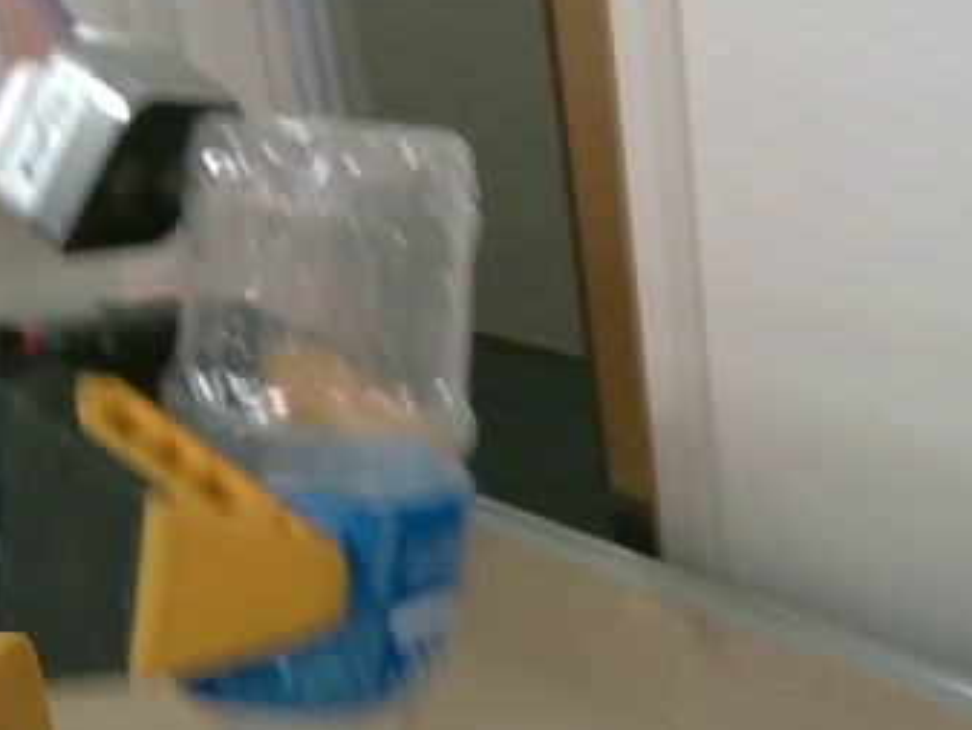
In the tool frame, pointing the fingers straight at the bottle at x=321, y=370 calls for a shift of 42 mm to the left and 49 mm down.
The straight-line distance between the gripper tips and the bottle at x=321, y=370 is 145 mm.
